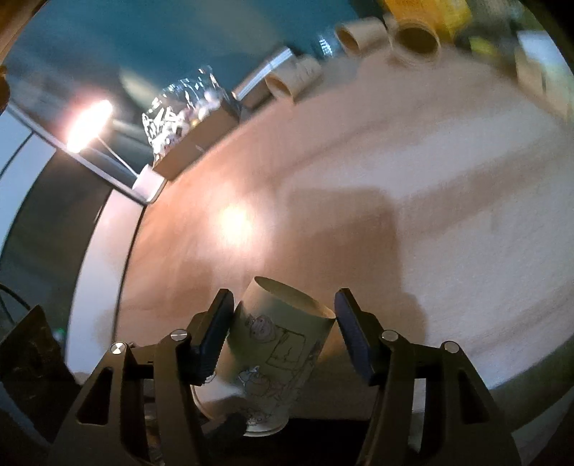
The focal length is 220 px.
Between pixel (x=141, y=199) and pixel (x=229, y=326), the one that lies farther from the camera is pixel (x=141, y=199).
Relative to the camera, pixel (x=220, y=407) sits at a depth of 8.2cm.
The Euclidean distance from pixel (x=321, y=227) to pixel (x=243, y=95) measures 34.1cm.
